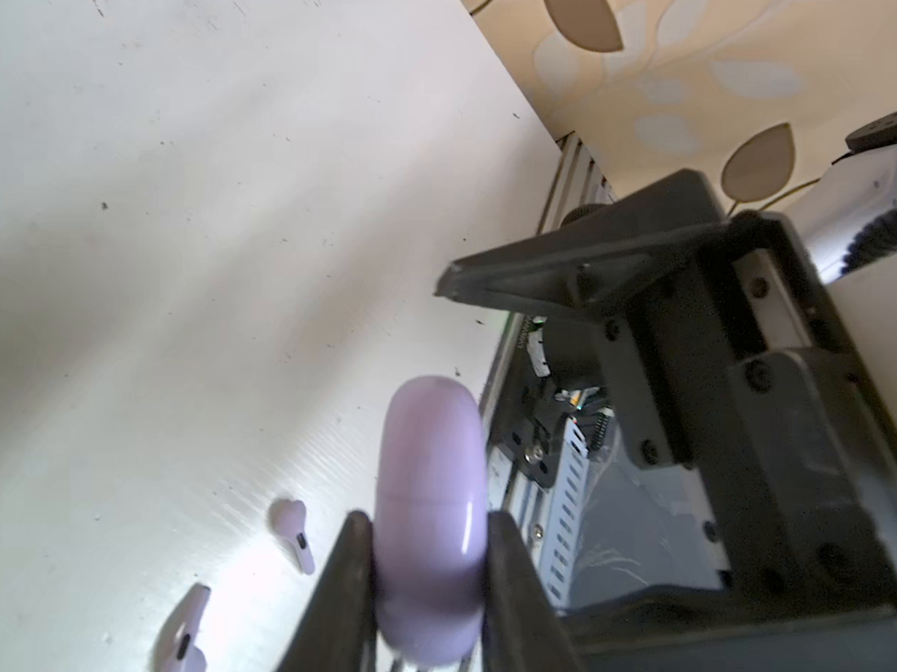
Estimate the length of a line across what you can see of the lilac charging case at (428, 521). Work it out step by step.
Real size: about 1.9 cm
Endpoints: (373, 521), (485, 521)
Apparent size = 485 - 373 = 112 px
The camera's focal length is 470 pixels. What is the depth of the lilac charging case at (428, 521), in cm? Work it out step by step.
Distance from the camera = focal length * real size / apparent size = 470 * 1.9 / 112 = 8.0 cm
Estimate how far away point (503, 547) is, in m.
0.081
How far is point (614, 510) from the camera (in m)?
0.418
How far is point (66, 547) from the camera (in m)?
0.176
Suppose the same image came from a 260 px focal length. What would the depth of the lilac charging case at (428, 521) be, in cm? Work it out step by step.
Distance from the camera = focal length * real size / apparent size = 260 * 1.9 / 112 = 4.4 cm
